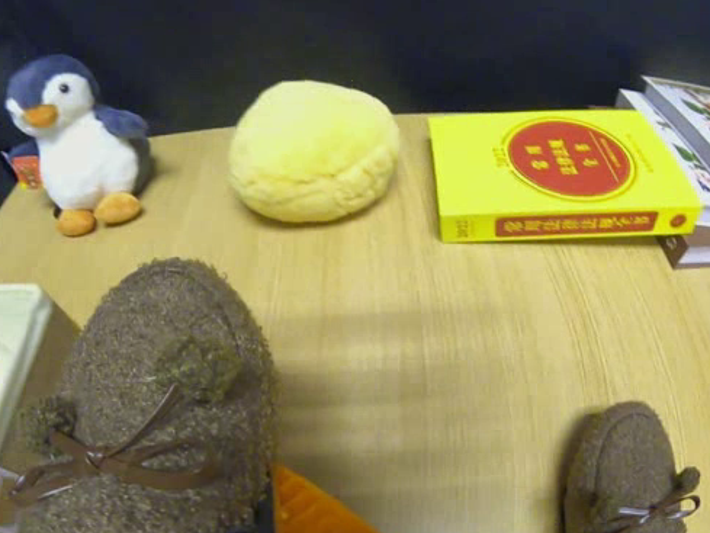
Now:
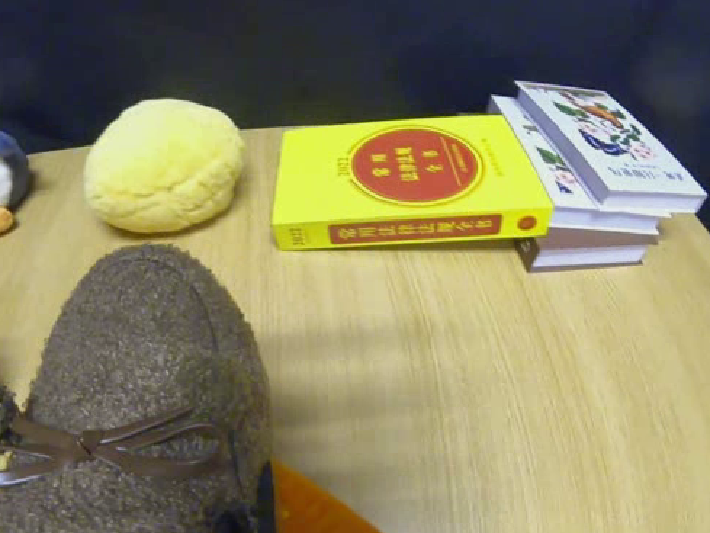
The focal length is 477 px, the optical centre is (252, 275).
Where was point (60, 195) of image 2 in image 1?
[188, 181]
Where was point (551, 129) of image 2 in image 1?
[684, 127]
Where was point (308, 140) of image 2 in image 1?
[457, 128]
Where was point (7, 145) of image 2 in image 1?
[136, 126]
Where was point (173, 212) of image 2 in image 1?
[334, 200]
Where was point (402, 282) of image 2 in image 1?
[564, 277]
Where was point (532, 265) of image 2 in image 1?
[677, 261]
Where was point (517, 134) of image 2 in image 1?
[654, 130]
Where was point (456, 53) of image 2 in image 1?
[580, 45]
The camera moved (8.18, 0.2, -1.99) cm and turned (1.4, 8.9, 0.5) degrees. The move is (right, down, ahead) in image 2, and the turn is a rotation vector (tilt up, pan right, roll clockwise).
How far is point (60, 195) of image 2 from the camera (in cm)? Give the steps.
In image 1: (188, 181)
Lens distortion: too large to triangulate
Depth by eye ≈ 56.2 cm
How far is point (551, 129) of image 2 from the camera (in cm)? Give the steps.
In image 1: (684, 127)
Lens distortion: too large to triangulate
Depth by eye ≈ 41.6 cm
